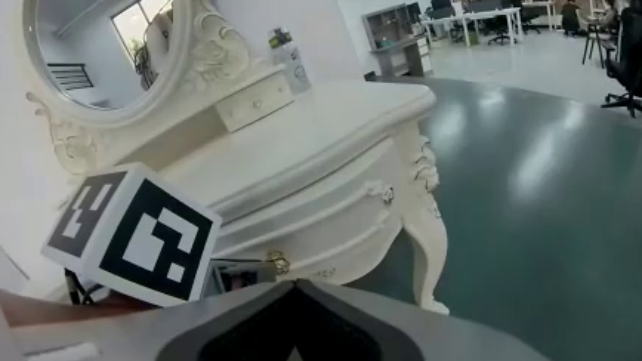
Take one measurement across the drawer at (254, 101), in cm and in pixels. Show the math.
Physical size ≈ 16.2 cm
Opposite edges: (223, 118), (287, 85)
Size in pixels = √((287 − 223)² + (118 − 85)²) = 72 px
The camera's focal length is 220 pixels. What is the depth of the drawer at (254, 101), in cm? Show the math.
Distance = focal length × physical size / size in pixels = 220 × 16.2 / 72 = 49.5 cm
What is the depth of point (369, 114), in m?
0.278
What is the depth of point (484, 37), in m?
3.625
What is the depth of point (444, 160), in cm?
129.2
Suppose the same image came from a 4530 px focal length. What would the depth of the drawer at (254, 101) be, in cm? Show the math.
Distance = focal length × physical size / size in pixels = 4530 × 16.2 / 72 = 1019.2 cm
